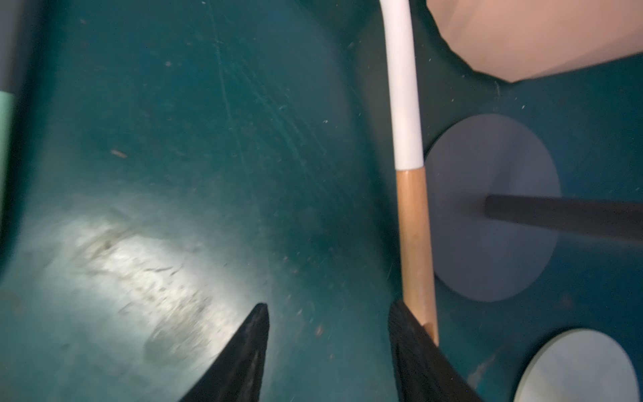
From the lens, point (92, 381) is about 13.2 cm away.
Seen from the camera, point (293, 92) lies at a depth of 15.4 cm.
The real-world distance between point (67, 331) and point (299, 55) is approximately 21.0 cm.
